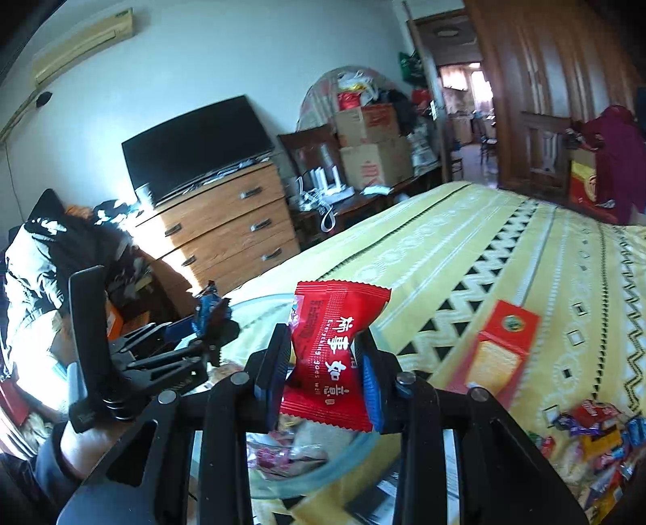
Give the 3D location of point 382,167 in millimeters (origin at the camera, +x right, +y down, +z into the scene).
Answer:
(386, -654, 1473)

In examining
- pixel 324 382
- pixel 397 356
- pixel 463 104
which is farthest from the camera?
pixel 463 104

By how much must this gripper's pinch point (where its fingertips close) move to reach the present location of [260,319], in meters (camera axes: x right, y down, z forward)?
(-0.148, 0.081, 0.434)

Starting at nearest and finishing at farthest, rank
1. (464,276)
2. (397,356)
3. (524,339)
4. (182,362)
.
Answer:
(182,362), (524,339), (397,356), (464,276)

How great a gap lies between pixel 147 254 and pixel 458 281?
1.22 metres

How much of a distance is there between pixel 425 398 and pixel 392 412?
0.45 inches

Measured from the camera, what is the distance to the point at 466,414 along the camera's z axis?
0.06 metres

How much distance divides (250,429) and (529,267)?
734 mm

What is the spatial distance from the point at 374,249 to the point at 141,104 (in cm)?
158.6

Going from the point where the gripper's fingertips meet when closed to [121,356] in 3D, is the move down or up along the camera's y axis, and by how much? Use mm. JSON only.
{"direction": "down", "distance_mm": 39}

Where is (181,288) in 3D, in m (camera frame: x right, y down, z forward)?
(-0.706, 0.097, 1.100)

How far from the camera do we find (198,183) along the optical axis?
109.8 cm

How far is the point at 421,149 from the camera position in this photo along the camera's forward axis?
5.600 feet

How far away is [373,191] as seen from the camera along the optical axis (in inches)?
61.30

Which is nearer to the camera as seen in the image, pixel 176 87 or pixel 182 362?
pixel 182 362

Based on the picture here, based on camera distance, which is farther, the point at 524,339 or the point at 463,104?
the point at 463,104

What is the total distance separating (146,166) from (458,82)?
15.405 feet

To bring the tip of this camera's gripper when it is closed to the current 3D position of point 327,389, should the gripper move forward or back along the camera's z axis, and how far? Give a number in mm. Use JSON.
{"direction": "back", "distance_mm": 24}

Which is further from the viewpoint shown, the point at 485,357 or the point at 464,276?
the point at 464,276

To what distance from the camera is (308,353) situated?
11.4cm

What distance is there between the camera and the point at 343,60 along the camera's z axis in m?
1.52

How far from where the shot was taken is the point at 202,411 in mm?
64

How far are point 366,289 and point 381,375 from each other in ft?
0.17

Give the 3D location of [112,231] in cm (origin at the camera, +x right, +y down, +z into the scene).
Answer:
(-104.1, -18.8, 88.5)

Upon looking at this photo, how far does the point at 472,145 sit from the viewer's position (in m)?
4.09

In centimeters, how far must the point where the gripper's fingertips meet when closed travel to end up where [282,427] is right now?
24.5

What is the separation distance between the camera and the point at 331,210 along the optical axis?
4.668 ft
